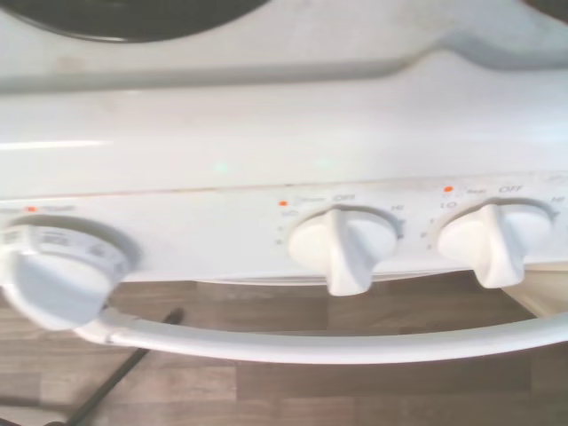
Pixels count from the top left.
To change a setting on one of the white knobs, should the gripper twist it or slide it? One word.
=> Twist
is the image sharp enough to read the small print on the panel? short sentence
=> Mostly not, the image is soft and most of the small print is blurred.
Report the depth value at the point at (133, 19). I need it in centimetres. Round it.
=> The camera is separated from the point at (133, 19) by 21 cm.
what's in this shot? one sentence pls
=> It's a close view of the front of a white stove, with control knobs on the panel, a curved white handle below and a wood-look floor underneath.
